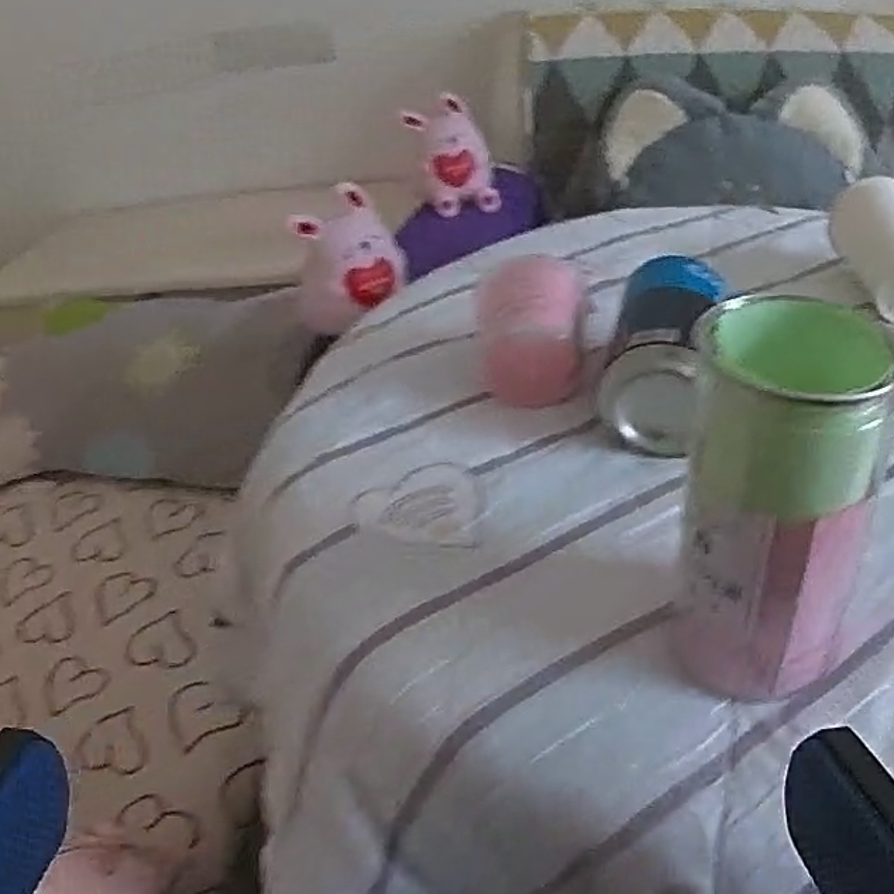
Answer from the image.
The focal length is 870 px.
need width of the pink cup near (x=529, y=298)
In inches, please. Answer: 2.1in
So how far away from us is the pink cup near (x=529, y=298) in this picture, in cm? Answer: 45.4cm
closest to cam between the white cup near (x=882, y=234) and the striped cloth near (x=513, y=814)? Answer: the striped cloth
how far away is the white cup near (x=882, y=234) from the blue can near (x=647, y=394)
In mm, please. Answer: 227mm
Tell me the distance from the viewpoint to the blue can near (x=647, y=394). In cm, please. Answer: 39.9cm
